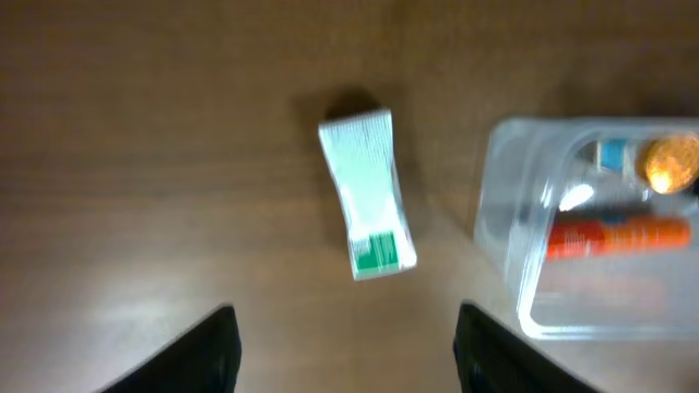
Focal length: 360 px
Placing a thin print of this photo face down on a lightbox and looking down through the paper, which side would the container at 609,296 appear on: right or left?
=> left
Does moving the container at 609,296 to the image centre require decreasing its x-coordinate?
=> yes
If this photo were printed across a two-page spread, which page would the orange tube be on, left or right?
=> right
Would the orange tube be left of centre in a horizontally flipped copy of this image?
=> yes
